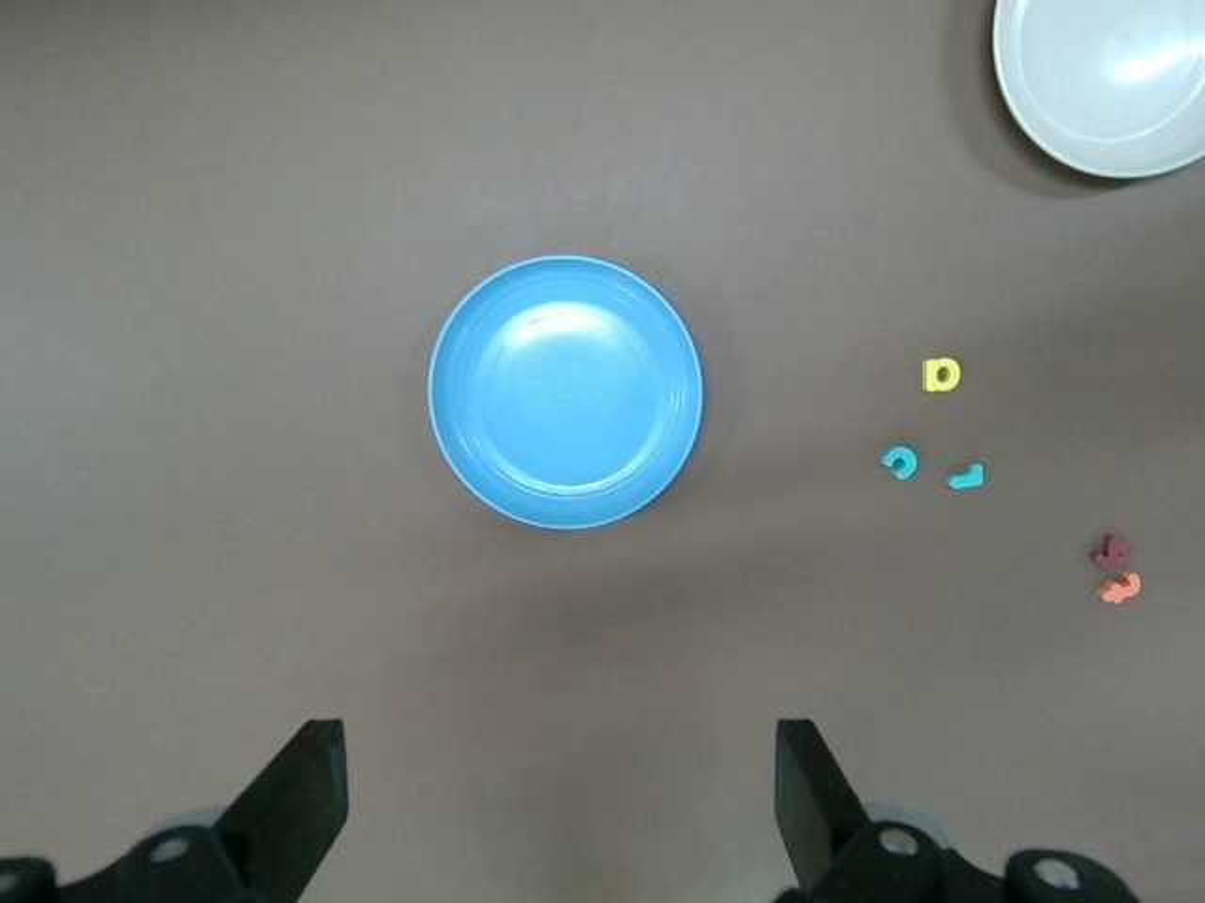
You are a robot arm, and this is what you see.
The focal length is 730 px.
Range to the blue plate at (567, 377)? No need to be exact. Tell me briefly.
About 54 centimetres.

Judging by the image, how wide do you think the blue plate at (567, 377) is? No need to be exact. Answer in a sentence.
I'd estimate 20 centimetres.

